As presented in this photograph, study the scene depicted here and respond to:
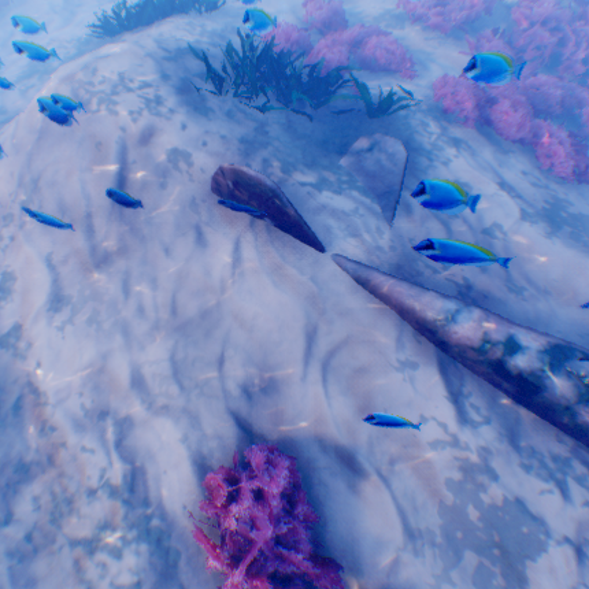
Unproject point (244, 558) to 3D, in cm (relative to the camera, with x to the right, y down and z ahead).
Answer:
(-52, 256, 451)

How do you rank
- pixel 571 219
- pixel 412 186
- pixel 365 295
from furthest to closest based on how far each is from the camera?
pixel 571 219 > pixel 412 186 > pixel 365 295

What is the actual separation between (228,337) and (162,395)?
1065 millimetres

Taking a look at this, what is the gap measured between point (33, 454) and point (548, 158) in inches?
380

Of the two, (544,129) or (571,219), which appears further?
(544,129)

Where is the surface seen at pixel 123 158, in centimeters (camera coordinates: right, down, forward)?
(-271, -216, 654)

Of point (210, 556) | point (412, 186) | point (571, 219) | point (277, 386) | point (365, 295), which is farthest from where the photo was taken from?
point (571, 219)

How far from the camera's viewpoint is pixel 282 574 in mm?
4506

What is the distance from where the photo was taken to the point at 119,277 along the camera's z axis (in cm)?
613

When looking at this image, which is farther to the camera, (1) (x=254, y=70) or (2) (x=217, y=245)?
(1) (x=254, y=70)

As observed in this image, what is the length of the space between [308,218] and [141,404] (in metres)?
3.40

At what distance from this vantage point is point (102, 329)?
5857 mm

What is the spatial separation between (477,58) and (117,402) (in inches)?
231

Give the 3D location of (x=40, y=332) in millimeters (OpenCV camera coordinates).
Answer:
(-3654, 533, 6018)

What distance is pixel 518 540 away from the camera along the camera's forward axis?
5.10 metres

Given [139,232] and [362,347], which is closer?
[362,347]

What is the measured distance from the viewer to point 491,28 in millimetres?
10612

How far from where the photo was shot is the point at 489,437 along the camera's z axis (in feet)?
18.3

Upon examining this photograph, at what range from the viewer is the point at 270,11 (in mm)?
11921

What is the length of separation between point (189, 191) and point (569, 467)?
5943mm

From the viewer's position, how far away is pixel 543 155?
875cm

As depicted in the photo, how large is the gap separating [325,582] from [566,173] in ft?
26.0

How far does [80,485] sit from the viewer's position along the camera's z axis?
500 cm
